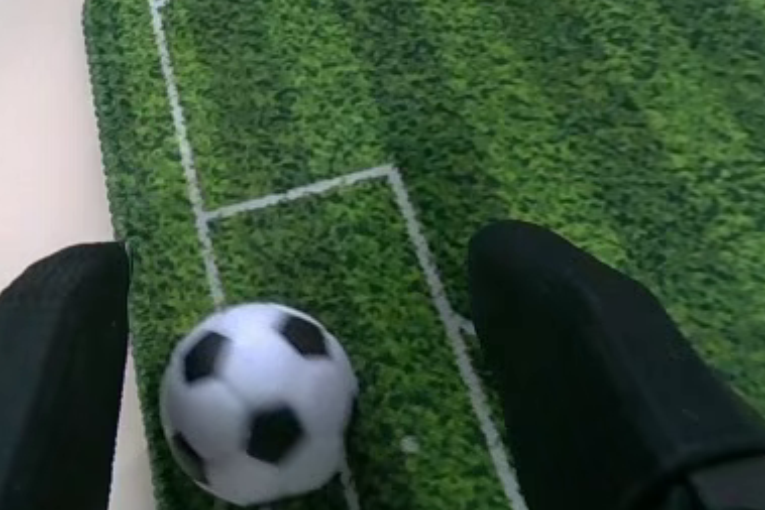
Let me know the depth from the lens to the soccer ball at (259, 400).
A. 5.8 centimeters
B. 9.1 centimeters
B. 9.1 centimeters
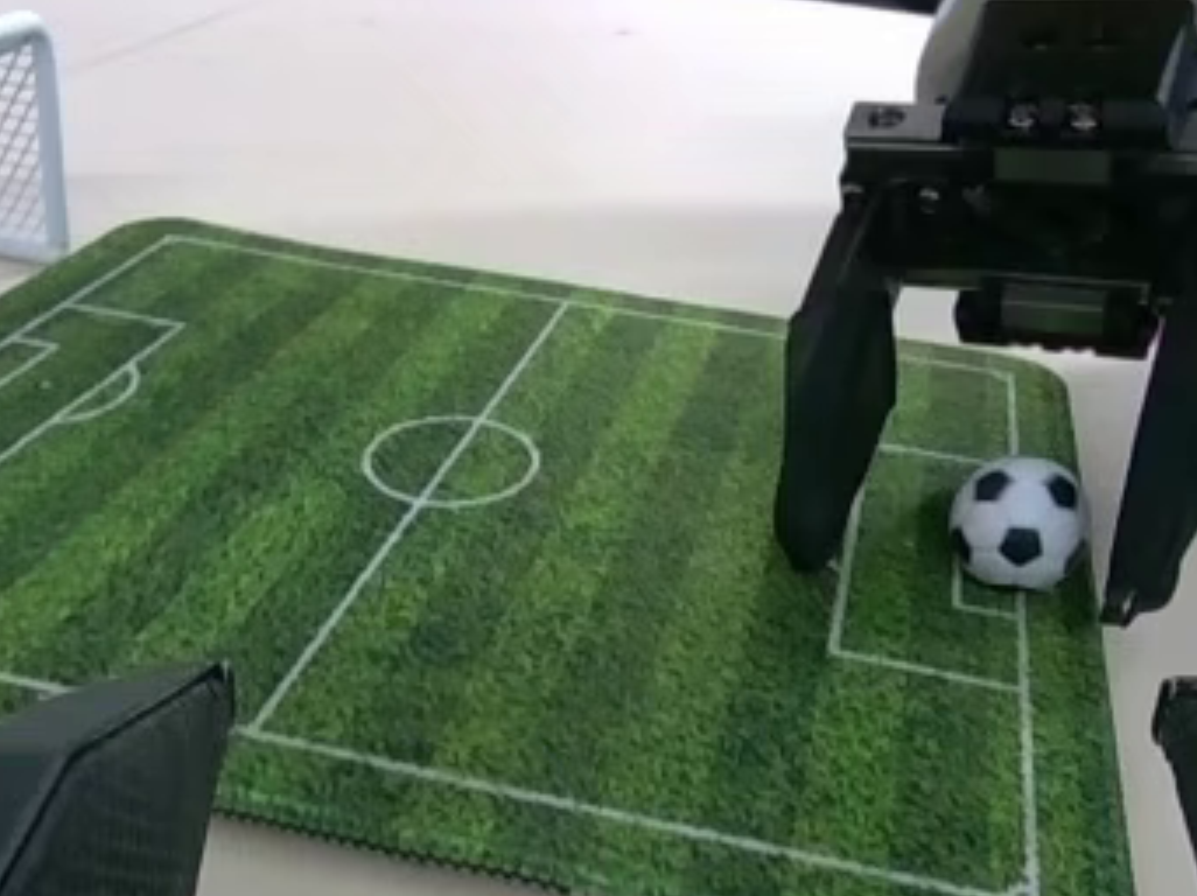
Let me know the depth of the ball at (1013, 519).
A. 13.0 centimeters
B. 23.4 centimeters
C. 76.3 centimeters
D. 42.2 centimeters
B. 23.4 centimeters
